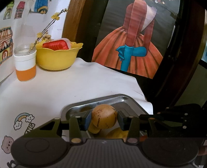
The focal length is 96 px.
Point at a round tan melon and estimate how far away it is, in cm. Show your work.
Position in the image: (103, 115)
Edge pixels: (103, 129), (104, 103)
Apparent size = √((104 - 103)² + (129 - 103)²) = 26 px
Actual size ≈ 4.3 cm
Depth = focal length × actual size / apparent size = 96 × 4.3 / 26 = 15.9 cm
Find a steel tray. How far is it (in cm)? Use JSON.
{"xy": [116, 96], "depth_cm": 27.3}
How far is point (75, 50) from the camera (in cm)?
30.2
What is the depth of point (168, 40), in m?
0.620
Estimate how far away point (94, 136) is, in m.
0.173
